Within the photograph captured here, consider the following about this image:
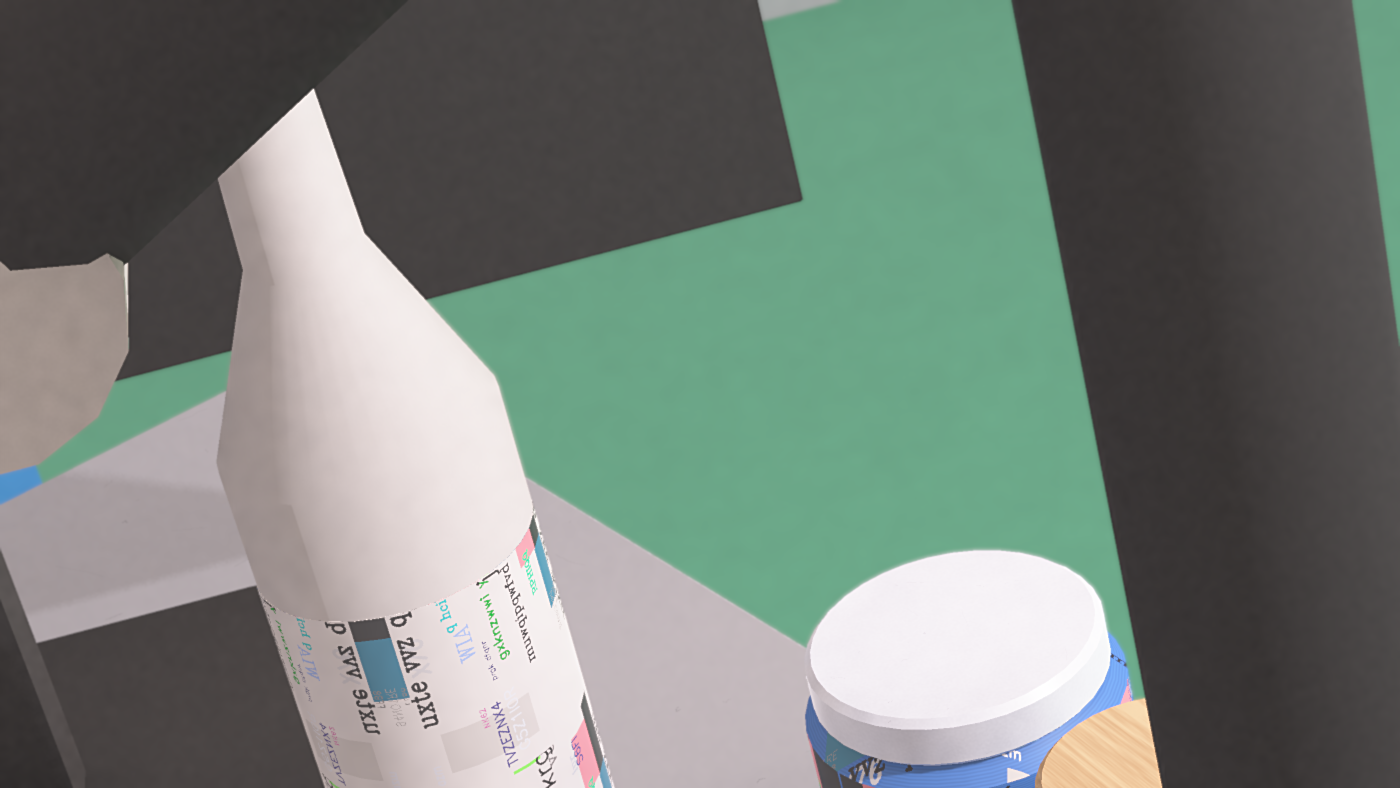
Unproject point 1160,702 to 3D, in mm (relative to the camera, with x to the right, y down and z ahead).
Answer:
(79, 53, 567)

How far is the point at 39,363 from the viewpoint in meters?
0.62

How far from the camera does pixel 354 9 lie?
556 millimetres

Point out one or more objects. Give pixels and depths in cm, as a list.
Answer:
- bottle (386, 504): 83.1 cm

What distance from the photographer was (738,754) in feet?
3.35

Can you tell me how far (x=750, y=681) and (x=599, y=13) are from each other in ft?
0.73

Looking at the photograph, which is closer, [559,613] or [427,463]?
[427,463]

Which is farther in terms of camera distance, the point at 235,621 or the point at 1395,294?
the point at 1395,294

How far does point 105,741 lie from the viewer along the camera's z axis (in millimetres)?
1087

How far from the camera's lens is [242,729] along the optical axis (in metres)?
1.08

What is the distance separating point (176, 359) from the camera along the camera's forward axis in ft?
3.32

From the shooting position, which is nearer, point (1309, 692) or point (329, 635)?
point (1309, 692)

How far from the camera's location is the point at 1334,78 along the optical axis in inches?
19.85

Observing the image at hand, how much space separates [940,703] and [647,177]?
0.23 m

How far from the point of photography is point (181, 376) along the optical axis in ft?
9.98

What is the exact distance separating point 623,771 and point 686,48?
224 millimetres

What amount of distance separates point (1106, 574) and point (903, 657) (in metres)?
1.59

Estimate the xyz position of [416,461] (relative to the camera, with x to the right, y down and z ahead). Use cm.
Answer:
(-7.1, 1.7, 83.1)
